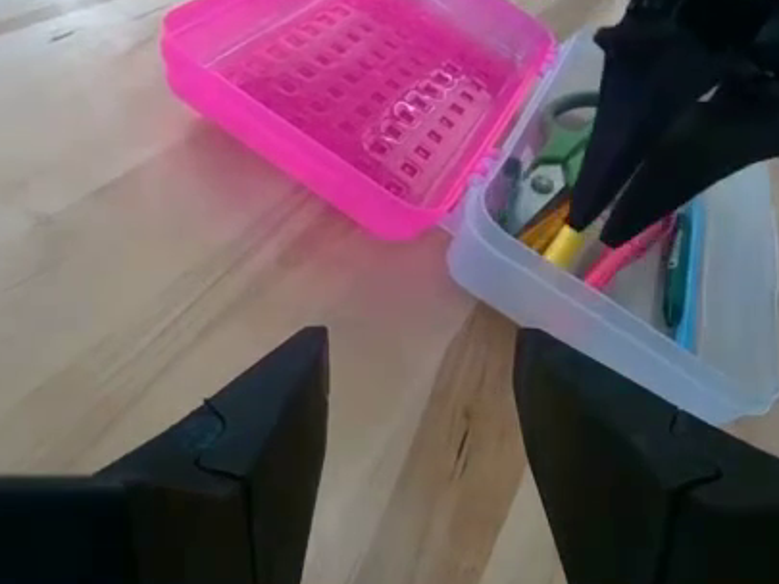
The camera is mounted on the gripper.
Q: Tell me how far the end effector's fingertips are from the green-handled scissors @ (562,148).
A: approximately 0.246 metres
